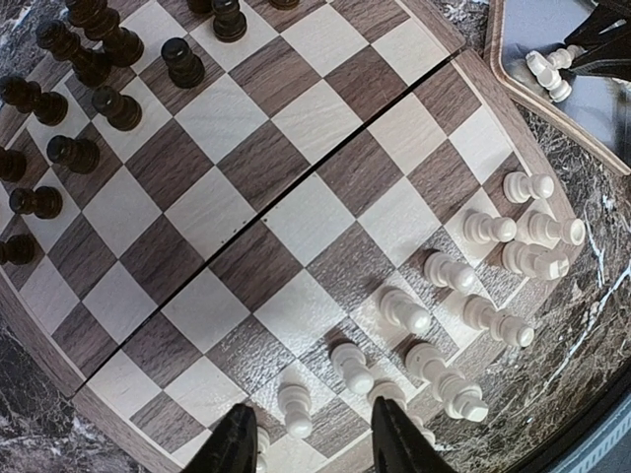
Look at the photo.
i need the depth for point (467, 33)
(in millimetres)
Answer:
About 172 millimetres.
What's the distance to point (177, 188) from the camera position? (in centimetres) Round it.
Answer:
About 14 centimetres.
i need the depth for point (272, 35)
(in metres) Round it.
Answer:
About 0.14 metres.
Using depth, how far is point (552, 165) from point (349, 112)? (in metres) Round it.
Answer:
About 0.16 metres.
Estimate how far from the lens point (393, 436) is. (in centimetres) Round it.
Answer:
About 7 centimetres.
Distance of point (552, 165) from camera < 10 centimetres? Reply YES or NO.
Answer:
NO.
